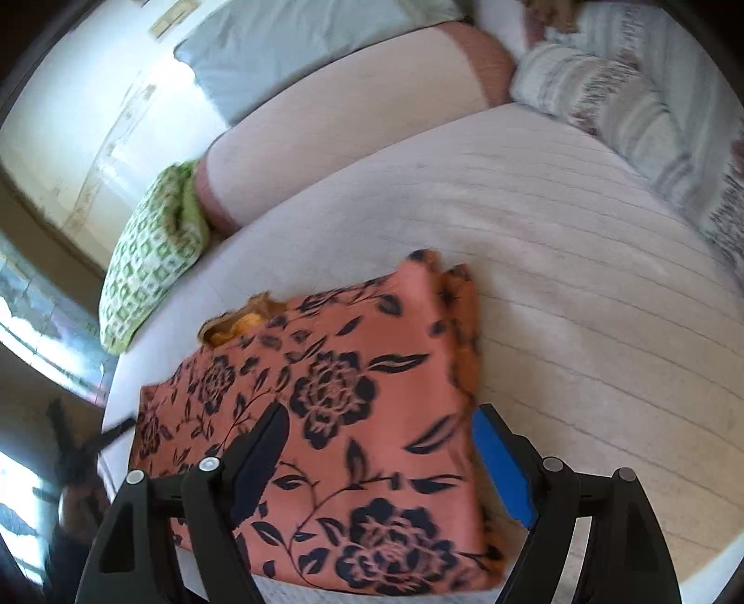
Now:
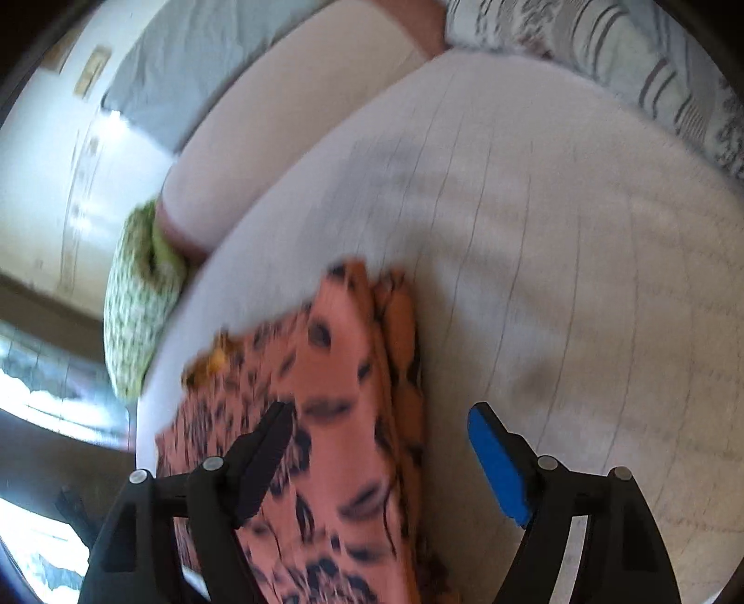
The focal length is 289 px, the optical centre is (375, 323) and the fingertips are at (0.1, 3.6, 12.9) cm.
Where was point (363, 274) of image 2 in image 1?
[438, 262]
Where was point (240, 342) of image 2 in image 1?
[283, 304]
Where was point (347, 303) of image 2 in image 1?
[422, 282]
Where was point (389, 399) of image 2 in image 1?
[460, 361]
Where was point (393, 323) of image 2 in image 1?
[461, 303]
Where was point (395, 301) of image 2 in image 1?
[465, 287]
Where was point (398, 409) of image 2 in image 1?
[463, 372]
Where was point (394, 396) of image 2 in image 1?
[460, 360]
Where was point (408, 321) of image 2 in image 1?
[473, 306]
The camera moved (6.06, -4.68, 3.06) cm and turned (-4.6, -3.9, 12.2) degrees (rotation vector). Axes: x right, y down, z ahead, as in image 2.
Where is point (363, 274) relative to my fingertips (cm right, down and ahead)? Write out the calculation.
Same point in image 1: (438, 262)
Lens distortion: small
With the camera's turn undone = (438, 262) rotated by (4.6, 3.9, -12.2) degrees = (443, 222)
Disparity in x = 443 − 363 = 80 px
Pixels from centre = 443 − 375 = 68 px
Depth = (focal length × move right − pixels from centre × move ahead) ÷ disparity = (289 × 6.06 − 68 × 3.06) ÷ 80 = (1751.34 − 208.08) ÷ 80 = 1543.26 ÷ 80 = 19.3 cm
Right of the camera = (x − centre x) × depth ÷ focal length = (363 − 375) × 19.3 ÷ 289 = -0.8 cm
Down from the camera = (y − centre y) × depth ÷ focal length = (274 − 323) × 19.3 ÷ 289 = -3.3 cm
Offset = (right, down, depth) − fingertips = (-0.8, -3.3, 19.3) − (0.1, 3.6, 12.9) = (-0.9, -6.9, 6.4) cm
If I closed now, would that point be between the fingertips? no
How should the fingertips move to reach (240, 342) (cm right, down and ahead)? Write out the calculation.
Same point in image 1: (283, 304)
Lens distortion: too large to triangulate
Depth by eye ≈ 31.8 cm
Right of the camera ≈ -16.1 cm
Down from the camera ≈ 2.3 cm
Offset = (right, down, depth) − fingertips = (-16.1, 2.3, 31.8) − (0.1, 3.6, 12.9) = (-16.2, -1.3, 18.9) cm
If I closed now, would that point be between the fingertips? no
